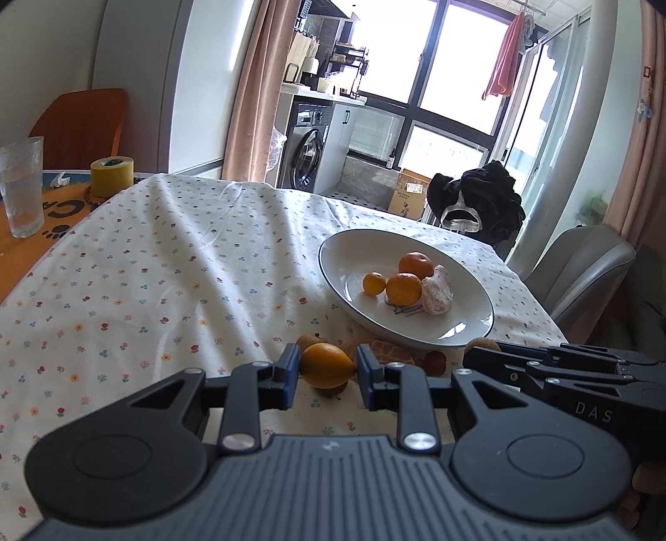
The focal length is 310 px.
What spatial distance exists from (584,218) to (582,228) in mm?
127

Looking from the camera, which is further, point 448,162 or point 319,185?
point 448,162

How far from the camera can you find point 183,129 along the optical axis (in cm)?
87.3

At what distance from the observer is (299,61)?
4.842 ft

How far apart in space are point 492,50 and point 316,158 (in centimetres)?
190.4

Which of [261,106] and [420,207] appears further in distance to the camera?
[420,207]

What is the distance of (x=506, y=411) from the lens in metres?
0.063

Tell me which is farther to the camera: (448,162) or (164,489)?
(448,162)

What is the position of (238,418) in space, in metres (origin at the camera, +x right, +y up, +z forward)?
(-0.022, -0.034, 0.068)

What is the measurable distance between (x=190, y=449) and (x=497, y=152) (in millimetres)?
2932

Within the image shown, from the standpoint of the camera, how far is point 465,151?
2.522m

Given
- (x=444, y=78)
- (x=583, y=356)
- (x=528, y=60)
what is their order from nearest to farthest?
1. (x=583, y=356)
2. (x=528, y=60)
3. (x=444, y=78)

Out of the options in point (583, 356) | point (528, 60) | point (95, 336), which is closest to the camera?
point (583, 356)

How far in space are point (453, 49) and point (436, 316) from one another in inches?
111.53

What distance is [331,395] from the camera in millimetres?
225

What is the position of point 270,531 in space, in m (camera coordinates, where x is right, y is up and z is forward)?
(-0.009, -0.040, 0.036)

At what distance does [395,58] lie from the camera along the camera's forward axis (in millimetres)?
2311

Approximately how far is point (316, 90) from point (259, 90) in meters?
0.864

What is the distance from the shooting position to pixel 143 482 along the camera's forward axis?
0.041 metres

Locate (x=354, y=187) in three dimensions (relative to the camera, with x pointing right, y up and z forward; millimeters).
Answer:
(244, 878, 2937)

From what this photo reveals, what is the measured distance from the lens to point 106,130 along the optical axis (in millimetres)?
734

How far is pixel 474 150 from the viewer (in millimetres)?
2476

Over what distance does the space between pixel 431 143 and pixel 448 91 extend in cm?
54.2
